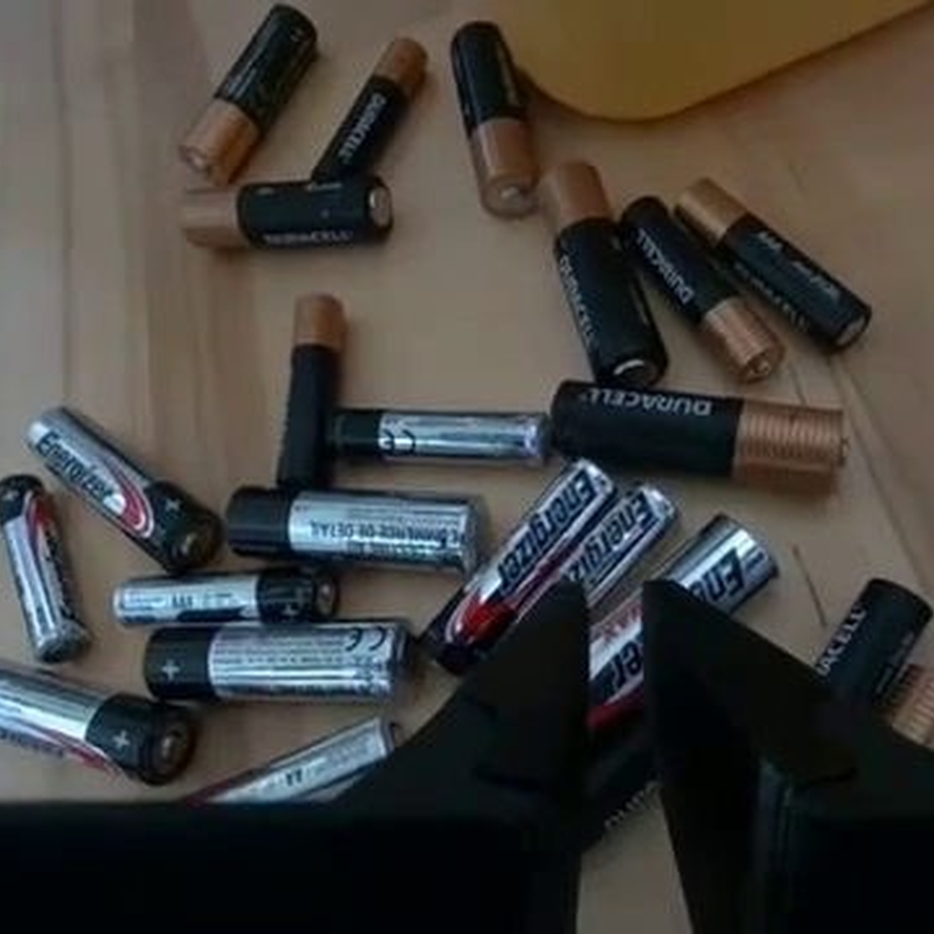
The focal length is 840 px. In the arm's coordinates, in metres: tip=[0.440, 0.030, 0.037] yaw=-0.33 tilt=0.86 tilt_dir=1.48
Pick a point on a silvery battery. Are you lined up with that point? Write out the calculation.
Silvery battery: at (709, 564)
Going straight down, the gripper lands at: (639, 681)
Gap right in the picture: about 0.014 m
Gap up in the picture: about 0.014 m
Picture right, in the arm's axes = (cos(yaw), sin(yaw)) = (cos(-0.33), sin(-0.33)) = (0.946, -0.324)
Picture up, in the arm's axes = (-sin(yaw), cos(yaw)) = (0.324, 0.946)
Move = gap right * picture right + gap up * picture up = 0.014 * (0.946, -0.324) + 0.014 * (0.324, 0.946) = (0.018, 0.009) m
New position = tip + move = (0.440, 0.030) + (0.018, 0.009) = (0.458, 0.039) m
Length of the move = sqrt(0.018^2 + 0.009^2) = 0.02012 m
Lined up (within 0.02 m)? 0.02012 >= 0.02, so no
